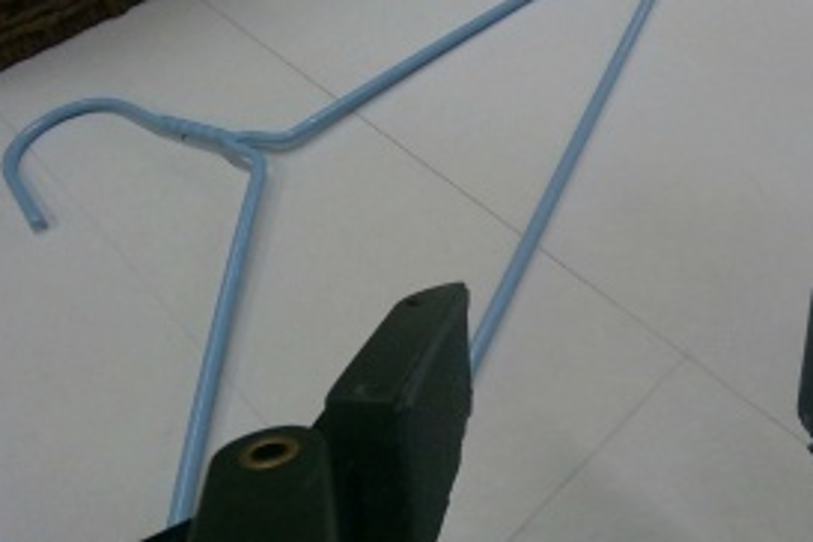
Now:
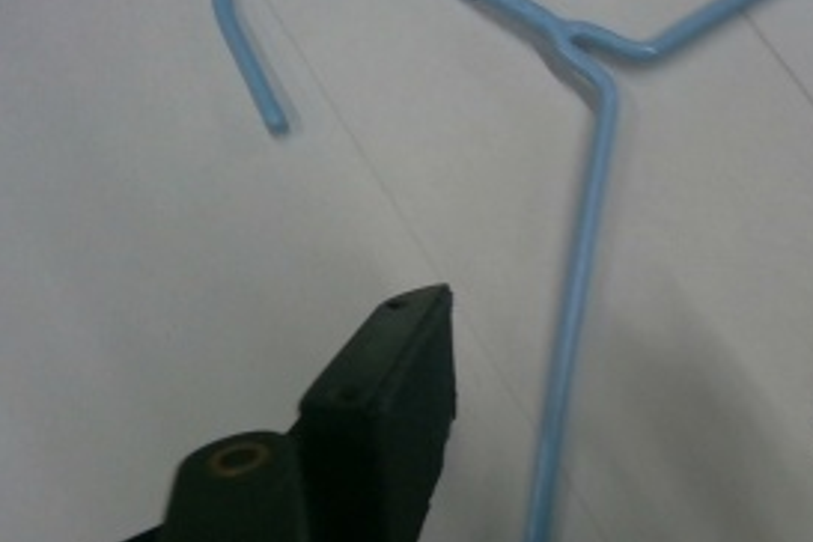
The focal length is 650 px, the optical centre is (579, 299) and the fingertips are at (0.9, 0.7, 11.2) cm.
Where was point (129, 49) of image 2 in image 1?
out of view
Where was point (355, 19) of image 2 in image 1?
[102, 161]
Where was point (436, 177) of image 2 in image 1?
[148, 231]
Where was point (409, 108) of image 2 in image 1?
[133, 199]
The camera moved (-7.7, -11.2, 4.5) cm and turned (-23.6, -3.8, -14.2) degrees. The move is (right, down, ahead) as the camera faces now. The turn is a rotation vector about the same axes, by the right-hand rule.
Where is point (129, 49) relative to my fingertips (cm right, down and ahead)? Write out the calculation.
Match in image 1: out of view, so can't triangulate
Estimated depth ~ 14.7 cm
Right of the camera = (x - centre x) * depth / focal length = (129 - 579) * 14.7 / 650 = -10.2 cm
Down from the camera = (y - centre y) * depth / focal length = (49 - 299) * 14.7 / 650 = -5.7 cm
Offset = (right, down, depth) - fingertips = (-10.2, -5.7, 14.7) - (0.9, 0.7, 11.2) = (-11.1, -6.4, 3.5) cm
Between the fingers? no
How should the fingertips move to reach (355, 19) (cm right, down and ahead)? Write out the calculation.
Match in image 1: (102, 161)
Lens distortion: small
Corrected for the turn = (102, 161) rotated by (23.6, 3.8, 14.2) degrees = (154, -290)
Shift in y = -290 - 19 = -309 px
Pixels from centre = -290 - 299 = -589 px
Depth = (focal length * move down - pixels from centre * move ahead) / shift = (650 * (-11.2) - (-589) * 4.5) / (-309) = (-7280 - (-2650.5)) / (-309) = -4629.5 / (-309) = 15.0 cm
Right of the camera = (x - centre x) * depth / focal length = (355 - 579) * 15.0 / 650 = -5.2 cm
Down from the camera = (y - centre y) * depth / focal length = (19 - 299) * 15.0 / 650 = -6.5 cm
Offset = (right, down, depth) - fingertips = (-5.2, -6.5, 15.0) - (0.9, 0.7, 11.2) = (-6.1, -7.2, 3.8) cm
Between the fingers? no
